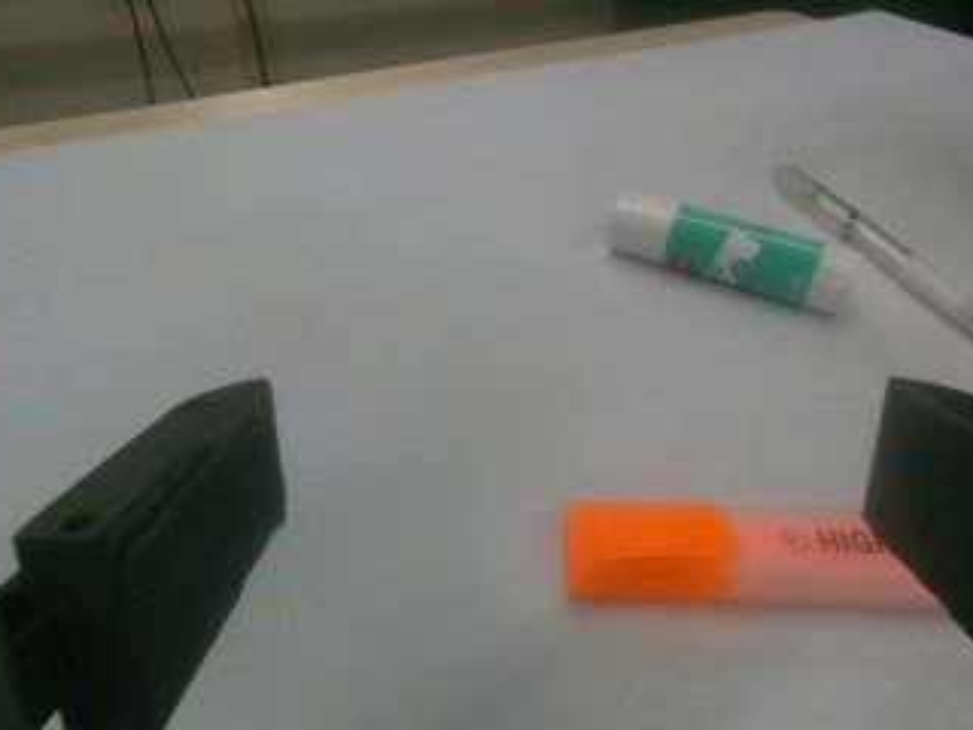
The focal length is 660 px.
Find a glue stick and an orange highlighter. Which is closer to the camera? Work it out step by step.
Glue stick: at (685, 235), depth ≈ 26.3 cm
Orange highlighter: at (652, 552), depth ≈ 16.2 cm
Depths: 16.2 < 26.3
Closer: orange highlighter
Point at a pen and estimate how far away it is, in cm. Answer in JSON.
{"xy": [801, 190], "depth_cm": 32.2}
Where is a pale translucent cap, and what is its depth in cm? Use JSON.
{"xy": [643, 214], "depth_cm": 27.0}
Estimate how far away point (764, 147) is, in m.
0.375
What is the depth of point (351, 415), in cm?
21.2
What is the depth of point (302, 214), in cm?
30.3
